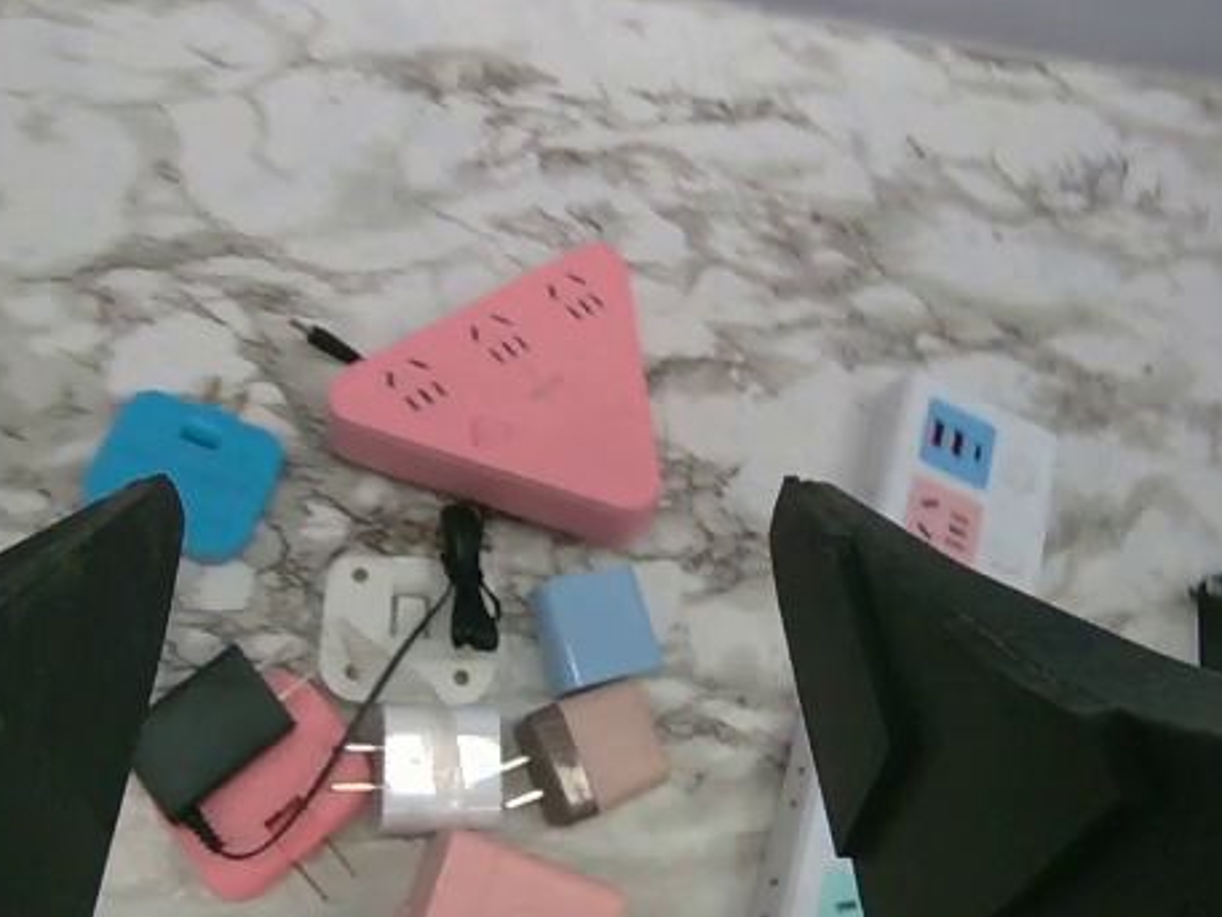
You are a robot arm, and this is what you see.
narrower than 0.08 m, the plug located at (589, 747)? (Y/N)
Y

Can you tell how far the plug located at (589, 747) is from the camera in meters? Digits only.
0.378

